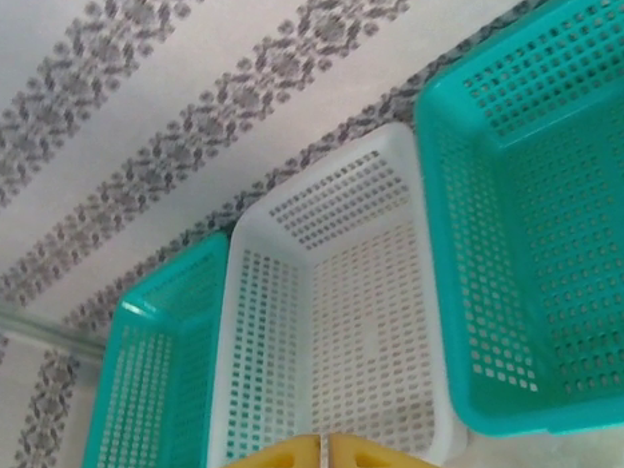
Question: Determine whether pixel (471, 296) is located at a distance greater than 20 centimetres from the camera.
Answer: Yes.

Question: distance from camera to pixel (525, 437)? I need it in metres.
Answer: 0.414 metres.

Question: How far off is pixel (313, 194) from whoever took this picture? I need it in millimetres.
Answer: 618 millimetres.

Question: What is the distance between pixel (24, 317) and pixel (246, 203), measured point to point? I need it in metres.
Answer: 0.504 metres.

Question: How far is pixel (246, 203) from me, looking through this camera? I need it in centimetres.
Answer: 71.5 centimetres.

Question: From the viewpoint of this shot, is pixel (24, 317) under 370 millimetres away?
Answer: No.

